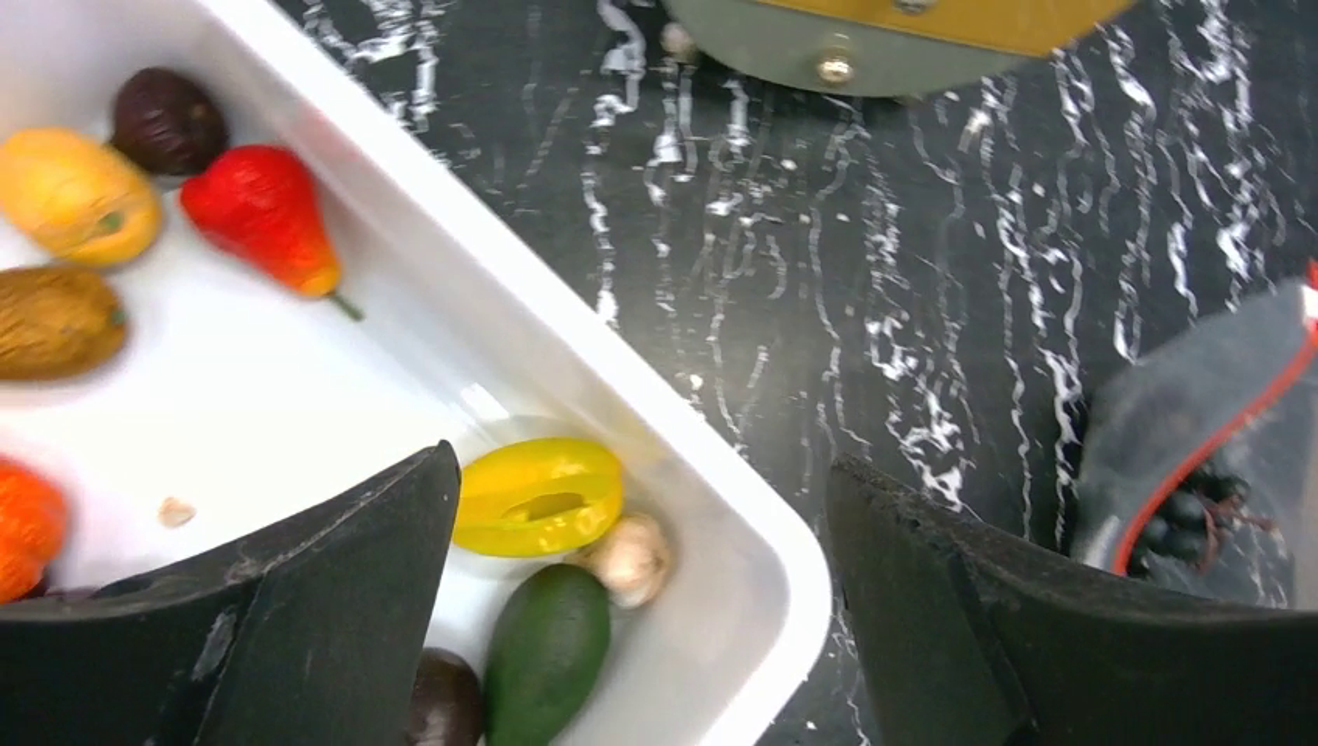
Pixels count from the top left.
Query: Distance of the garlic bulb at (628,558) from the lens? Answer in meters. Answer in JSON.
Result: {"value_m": 0.342}
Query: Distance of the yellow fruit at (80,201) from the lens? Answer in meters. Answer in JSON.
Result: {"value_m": 0.298}
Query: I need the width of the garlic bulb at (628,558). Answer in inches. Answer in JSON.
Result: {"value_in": 1.6}
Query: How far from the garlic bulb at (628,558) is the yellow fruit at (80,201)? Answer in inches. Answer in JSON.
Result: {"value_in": 11.9}
